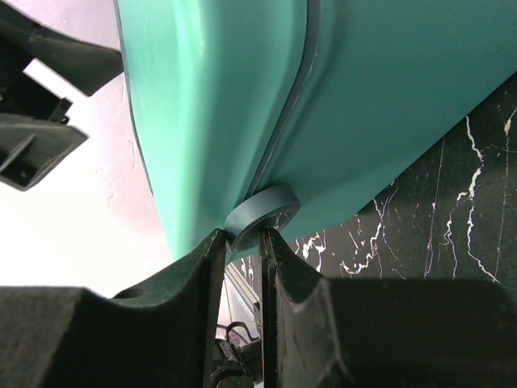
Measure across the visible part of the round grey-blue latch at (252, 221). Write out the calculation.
Actual span: about 3.7 cm
Edges: (227, 239), (294, 194)
Span in the image = sqrt((294 - 227)^2 + (239 - 194)^2) = 81 px
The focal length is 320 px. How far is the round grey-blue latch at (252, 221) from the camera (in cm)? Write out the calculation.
Depth = focal length * actual span / span in the image = 320 * 3.7 / 81 = 14.6 cm
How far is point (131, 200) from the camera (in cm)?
65.2
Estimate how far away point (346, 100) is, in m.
0.113
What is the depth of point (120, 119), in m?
0.594
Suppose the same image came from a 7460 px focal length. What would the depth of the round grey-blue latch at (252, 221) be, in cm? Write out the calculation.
Depth = focal length * actual span / span in the image = 7460 * 3.7 / 81 = 340.8 cm
